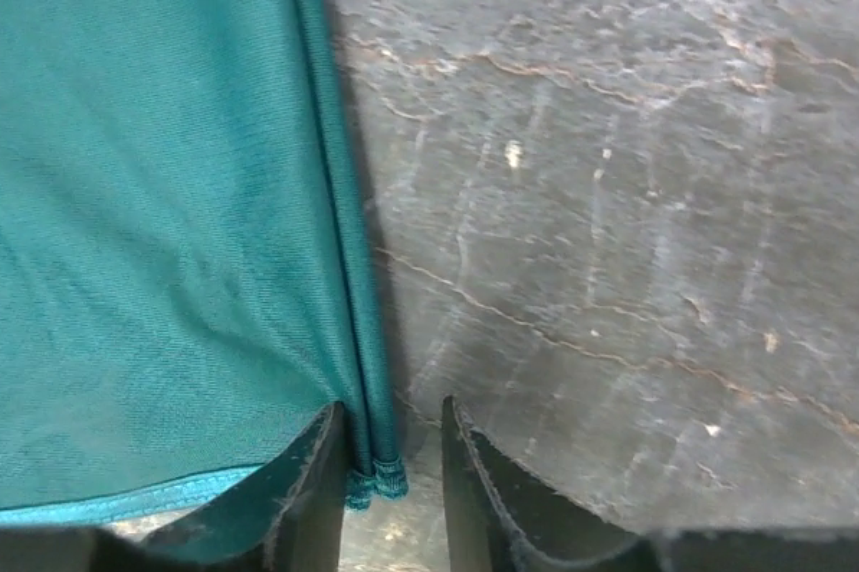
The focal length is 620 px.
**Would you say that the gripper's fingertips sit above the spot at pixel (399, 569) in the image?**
Yes.

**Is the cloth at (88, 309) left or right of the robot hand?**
Left.

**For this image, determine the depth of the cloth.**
About 155 millimetres.

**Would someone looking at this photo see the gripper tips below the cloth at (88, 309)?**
Yes.

